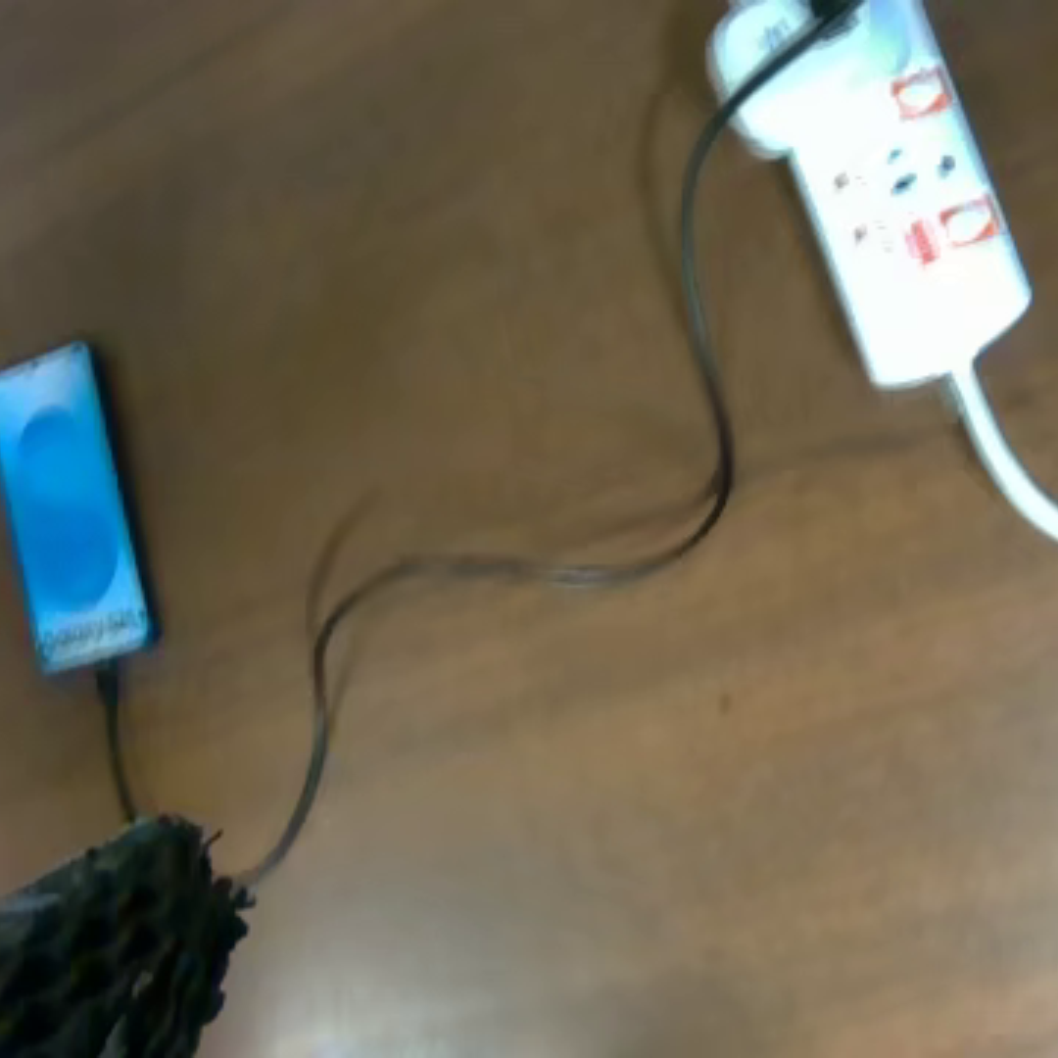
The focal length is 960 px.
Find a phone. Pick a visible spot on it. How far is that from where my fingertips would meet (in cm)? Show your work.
Where the fingertips would meet: pixel (671, 878), depth ≈ 9.5 cm
Phone: pixel (89, 621), depth ≈ 49.1 cm
Ahead = object depth − fingertip depth = 49.1 − 9.5 = 39.6 cm
Right of the fingertips ≈ -30.3 cm
Down from the fingertips ≈ 1.4 cm
Total distance = √(ahead² + right² + down²) = √(39.6² + (-30.3)² + 1.4²) = 49.9 cm
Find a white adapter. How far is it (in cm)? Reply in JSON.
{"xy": [853, 113], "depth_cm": 37.6}
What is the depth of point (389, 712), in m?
0.46
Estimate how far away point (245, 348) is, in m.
0.48
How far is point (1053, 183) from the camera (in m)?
0.39
